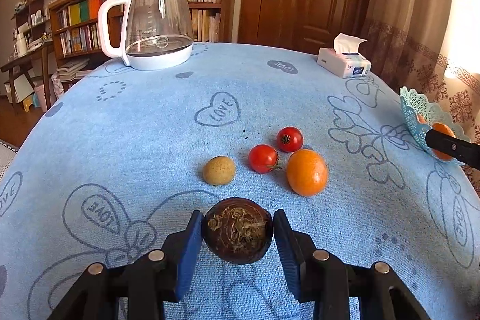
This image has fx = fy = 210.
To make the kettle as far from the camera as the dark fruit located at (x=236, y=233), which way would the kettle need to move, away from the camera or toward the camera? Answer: toward the camera
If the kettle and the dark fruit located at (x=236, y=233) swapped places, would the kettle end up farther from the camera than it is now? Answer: no
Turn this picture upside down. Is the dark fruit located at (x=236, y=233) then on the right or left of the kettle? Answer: left
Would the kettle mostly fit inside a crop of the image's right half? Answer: no
